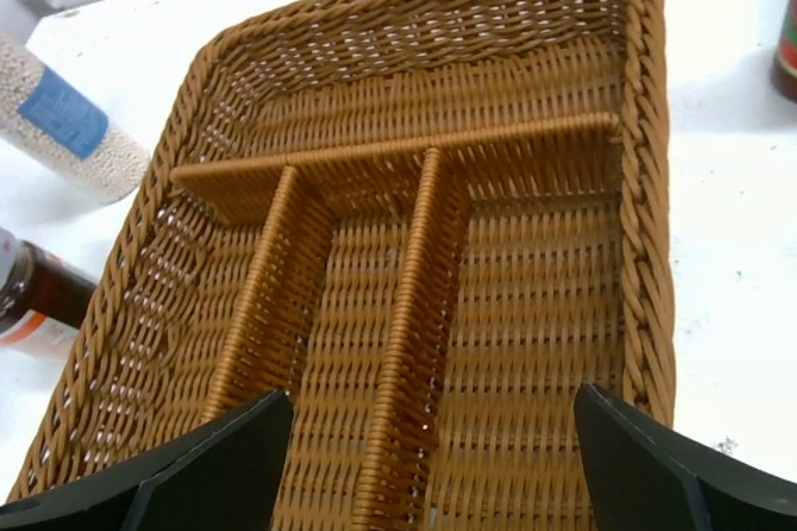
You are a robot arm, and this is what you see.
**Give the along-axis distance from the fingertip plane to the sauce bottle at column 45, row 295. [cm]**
13.8 cm.

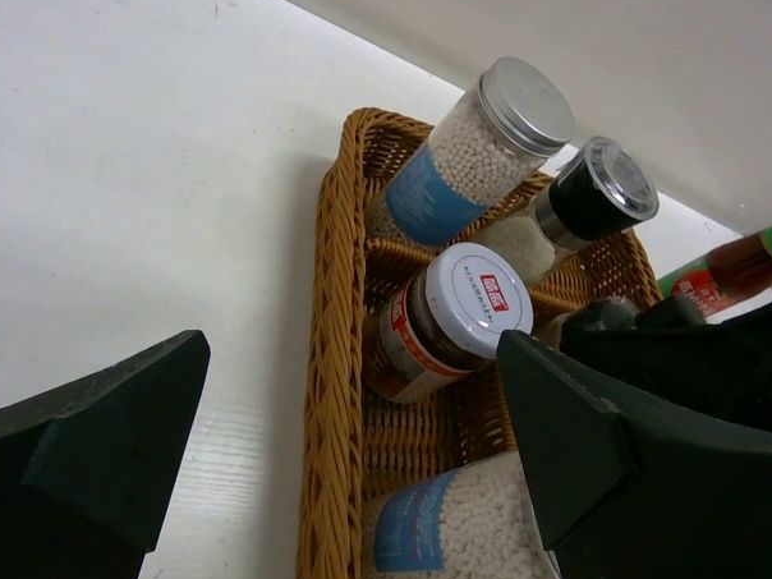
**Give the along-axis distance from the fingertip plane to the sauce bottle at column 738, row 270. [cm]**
19.8 cm.

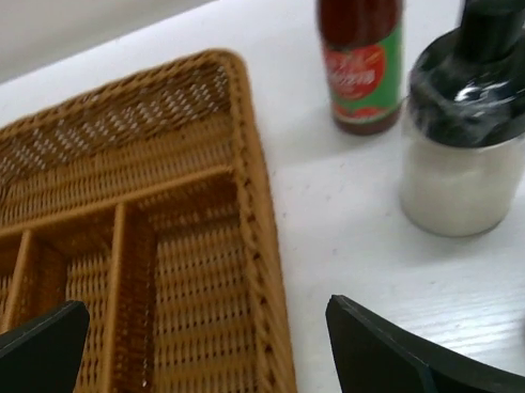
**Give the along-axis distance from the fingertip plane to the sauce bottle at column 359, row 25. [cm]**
17.6 cm.

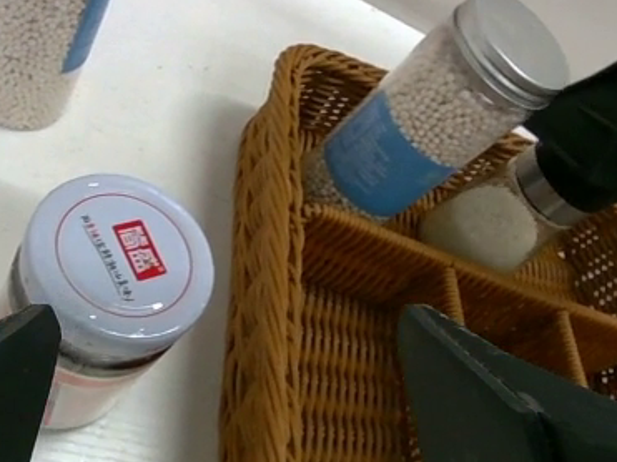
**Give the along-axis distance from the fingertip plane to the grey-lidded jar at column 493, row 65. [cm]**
14.4 cm.

